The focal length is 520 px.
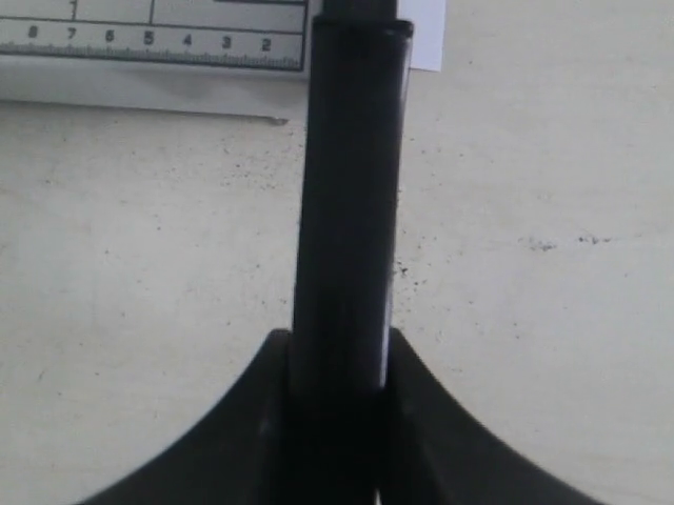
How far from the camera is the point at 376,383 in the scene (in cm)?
8.8

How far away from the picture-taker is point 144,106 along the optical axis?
16.4 centimetres

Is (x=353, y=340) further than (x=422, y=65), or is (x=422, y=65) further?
(x=422, y=65)

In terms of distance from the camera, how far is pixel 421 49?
0.16 meters

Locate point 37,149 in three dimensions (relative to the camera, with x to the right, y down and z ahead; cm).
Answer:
(-9.3, -2.5, 16.4)

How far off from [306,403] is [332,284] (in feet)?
0.07

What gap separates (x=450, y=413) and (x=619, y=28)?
137 mm

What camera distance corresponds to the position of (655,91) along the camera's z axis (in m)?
0.16

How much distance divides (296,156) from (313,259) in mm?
81

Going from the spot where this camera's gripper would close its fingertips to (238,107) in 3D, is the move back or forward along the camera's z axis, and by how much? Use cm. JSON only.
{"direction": "forward", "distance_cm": 4.2}

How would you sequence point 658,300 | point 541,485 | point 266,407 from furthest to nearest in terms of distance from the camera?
point 658,300
point 266,407
point 541,485

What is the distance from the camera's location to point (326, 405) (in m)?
0.09

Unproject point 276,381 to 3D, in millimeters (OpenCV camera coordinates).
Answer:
(-10, 27, 93)

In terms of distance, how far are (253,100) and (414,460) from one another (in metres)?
0.12

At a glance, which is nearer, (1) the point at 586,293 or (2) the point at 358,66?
(2) the point at 358,66

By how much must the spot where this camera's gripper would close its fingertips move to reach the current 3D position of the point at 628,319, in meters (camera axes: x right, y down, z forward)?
(0.086, -0.006, 0.034)

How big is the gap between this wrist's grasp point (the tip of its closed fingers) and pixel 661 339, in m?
0.10

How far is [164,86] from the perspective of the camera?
0.16 m

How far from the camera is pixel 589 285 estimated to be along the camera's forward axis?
155mm

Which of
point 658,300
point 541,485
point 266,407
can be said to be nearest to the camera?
point 541,485

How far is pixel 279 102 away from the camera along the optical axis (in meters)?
0.16

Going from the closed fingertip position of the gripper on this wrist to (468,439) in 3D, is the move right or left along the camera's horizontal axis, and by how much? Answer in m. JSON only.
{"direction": "right", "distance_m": 0.020}

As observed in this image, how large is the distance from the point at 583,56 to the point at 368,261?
4.60 inches

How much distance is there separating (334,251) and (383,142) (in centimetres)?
2.0

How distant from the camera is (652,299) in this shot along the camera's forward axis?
154 mm

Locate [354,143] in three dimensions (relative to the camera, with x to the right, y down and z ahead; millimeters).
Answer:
(3, -14, 85)

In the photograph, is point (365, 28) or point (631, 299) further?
point (631, 299)
